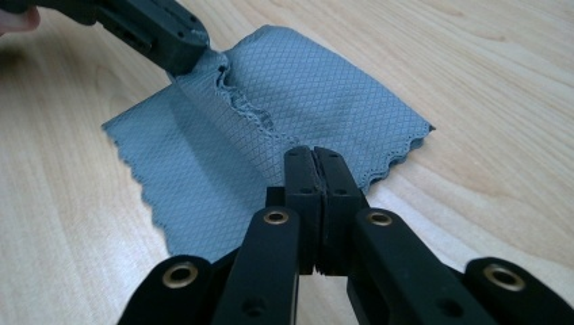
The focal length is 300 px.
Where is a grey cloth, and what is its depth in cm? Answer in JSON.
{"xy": [271, 96], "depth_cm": 13.8}
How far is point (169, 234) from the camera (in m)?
0.12
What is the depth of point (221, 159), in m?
0.14
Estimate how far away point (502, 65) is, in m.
0.18
